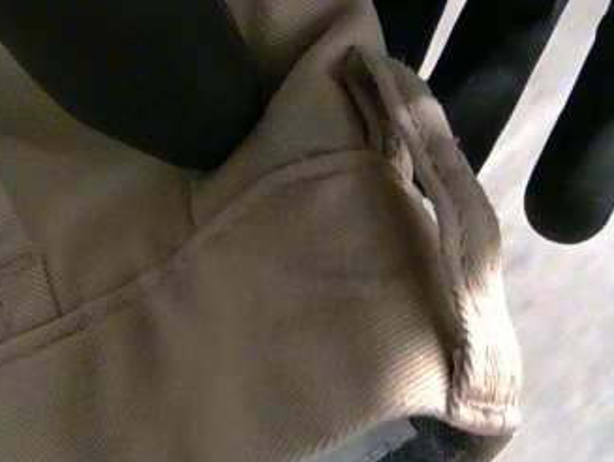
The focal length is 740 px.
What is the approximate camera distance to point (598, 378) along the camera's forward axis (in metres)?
0.72

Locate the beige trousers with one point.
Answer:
(122, 395)

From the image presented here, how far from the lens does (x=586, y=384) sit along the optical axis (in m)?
0.72

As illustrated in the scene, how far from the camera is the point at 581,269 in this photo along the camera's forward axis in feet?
2.52

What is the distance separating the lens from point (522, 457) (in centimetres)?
69.3

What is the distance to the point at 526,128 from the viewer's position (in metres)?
0.84

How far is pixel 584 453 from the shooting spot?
695mm

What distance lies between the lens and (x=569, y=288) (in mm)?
760

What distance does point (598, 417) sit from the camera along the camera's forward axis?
709 millimetres
